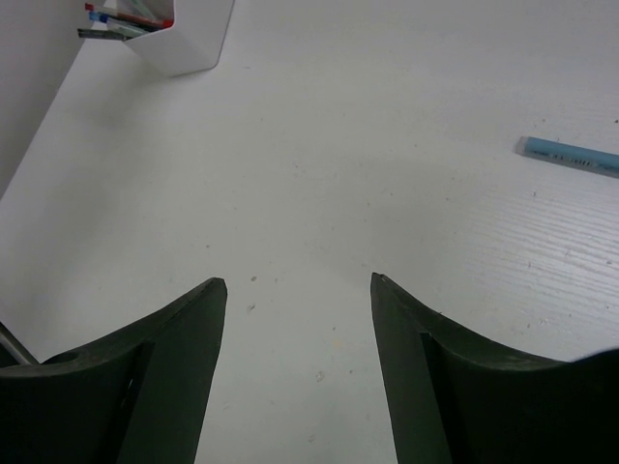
Question: Is the teal-blue pen at (592, 159) within a radius of 44 cm around the gripper fingertips?
Answer: Yes.

